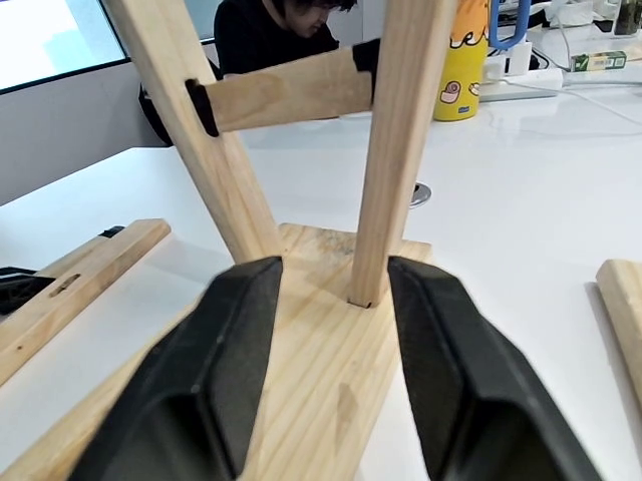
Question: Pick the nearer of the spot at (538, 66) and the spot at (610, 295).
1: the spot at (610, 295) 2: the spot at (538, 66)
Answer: 1: the spot at (610, 295)

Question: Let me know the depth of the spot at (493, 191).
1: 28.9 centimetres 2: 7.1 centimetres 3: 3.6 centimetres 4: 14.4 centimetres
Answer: 1: 28.9 centimetres

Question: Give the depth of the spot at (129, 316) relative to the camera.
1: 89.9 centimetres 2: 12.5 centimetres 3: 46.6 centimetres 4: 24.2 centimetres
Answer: 4: 24.2 centimetres

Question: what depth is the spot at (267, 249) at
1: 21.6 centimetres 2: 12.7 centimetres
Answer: 1: 21.6 centimetres

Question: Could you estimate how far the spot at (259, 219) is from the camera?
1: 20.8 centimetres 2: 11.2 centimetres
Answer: 1: 20.8 centimetres

